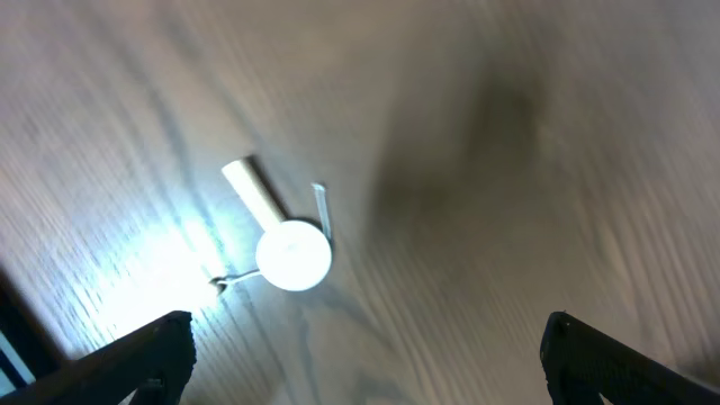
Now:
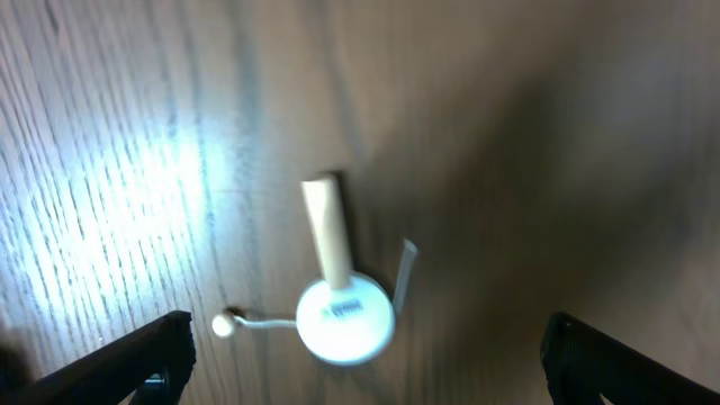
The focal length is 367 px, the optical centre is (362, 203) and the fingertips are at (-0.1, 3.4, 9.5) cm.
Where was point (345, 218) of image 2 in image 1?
[263, 184]
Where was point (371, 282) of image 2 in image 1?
[302, 222]
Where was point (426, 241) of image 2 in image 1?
[330, 180]
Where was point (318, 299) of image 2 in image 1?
[268, 247]
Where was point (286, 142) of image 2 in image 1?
[206, 149]
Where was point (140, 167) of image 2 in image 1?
[119, 202]
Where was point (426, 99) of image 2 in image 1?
[290, 85]
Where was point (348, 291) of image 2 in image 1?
[286, 234]
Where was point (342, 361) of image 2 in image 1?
[306, 288]
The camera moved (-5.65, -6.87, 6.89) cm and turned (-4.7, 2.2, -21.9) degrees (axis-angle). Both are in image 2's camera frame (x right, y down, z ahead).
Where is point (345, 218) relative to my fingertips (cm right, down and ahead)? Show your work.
In image 1: (263, 184)
Lens distortion: small
With the camera's turn undone = (263, 184) rotated by (4.7, -2.2, 21.9) degrees = (267, 115)
Parallax in y = 115 - 218 = -103 px
Pixels from centre = 115 - 203 = -88 px
Depth = (focal length · move down - pixels from centre · move ahead) / parallax = (367 · (-6.87) - (-88) · 6.89) / (-103) = (-2521.29 - (-606.32)) / (-103) = -1914.97 / (-103) = 18.6 cm
Right of the camera = (x - centre x) · depth / focal length = (345 - 362) · 18.6 / 367 = -0.9 cm
Down from the camera = (y - centre y) · depth / focal length = (218 - 203) · 18.6 / 367 = 0.8 cm
From the fingertips = (right, down, depth) - fingertips = (-0.9, 0.8, 18.6) - (-0.1, 3.4, 9.5) = (-0.8, -2.6, 9.1) cm
If I closed now, would that point be between the fingertips? no
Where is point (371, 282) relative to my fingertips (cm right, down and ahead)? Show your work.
In image 1: (302, 222)
Lens distortion: small
With the camera's turn undone = (302, 222) rotated by (4.7, -2.2, 21.9) degrees = (291, 166)
Parallax in y = 166 - 282 = -116 px
Pixels from centre = 166 - 203 = -37 px
Depth = (focal length · move down - pixels from centre · move ahead) / parallax = (367 · (-6.87) - (-37) · 6.89) / (-116) = (-2521.29 - (-254.93)) / (-116) = -2266.36 / (-116) = 19.5 cm
Right of the camera = (x - centre x) · depth / focal length = (371 - 362) · 19.5 / 367 = 0.5 cm
Down from the camera = (y - centre y) · depth / focal length = (282 - 203) · 19.5 / 367 = 4.2 cm
From the fingertips = (right, down, depth) - fingertips = (0.5, 4.2, 19.5) - (-0.1, 3.4, 9.5) = (0.6, 0.8, 10.0) cm
If I closed now, would that point be between the fingertips? no
